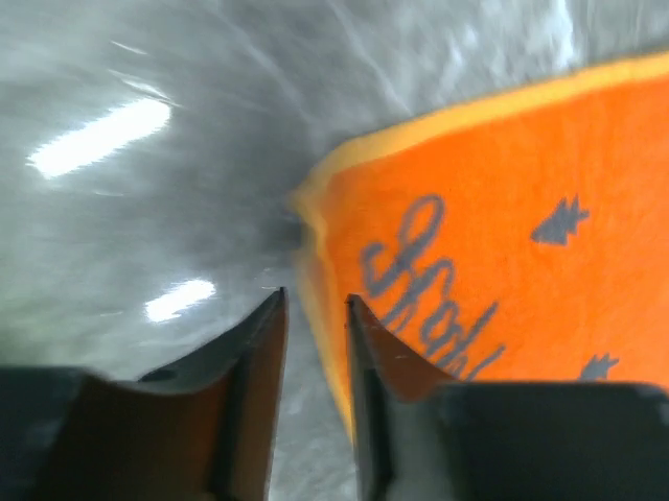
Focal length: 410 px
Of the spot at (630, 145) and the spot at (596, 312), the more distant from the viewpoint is the spot at (596, 312).
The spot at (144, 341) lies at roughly 17.6 cm from the camera.
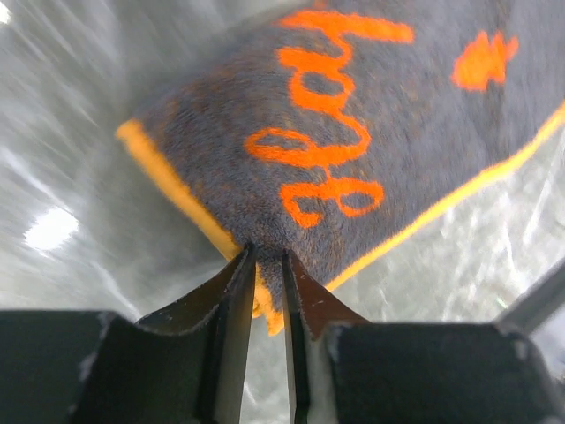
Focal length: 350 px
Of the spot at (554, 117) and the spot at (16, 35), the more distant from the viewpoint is the spot at (554, 117).
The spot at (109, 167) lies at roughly 10.9 cm from the camera.
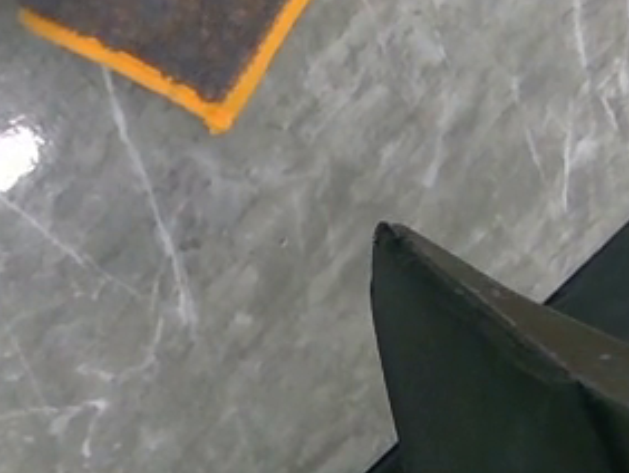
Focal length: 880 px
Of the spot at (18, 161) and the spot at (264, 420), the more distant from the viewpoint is the spot at (264, 420).
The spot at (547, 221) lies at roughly 41.2 cm from the camera.
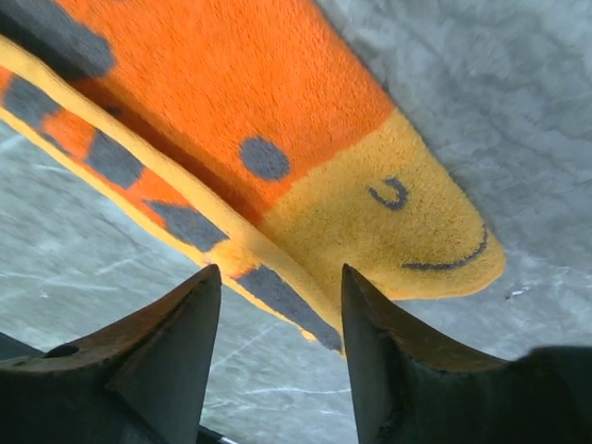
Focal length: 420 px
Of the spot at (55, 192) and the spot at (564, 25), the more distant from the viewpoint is the spot at (55, 192).
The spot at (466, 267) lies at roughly 17.0 cm from the camera.
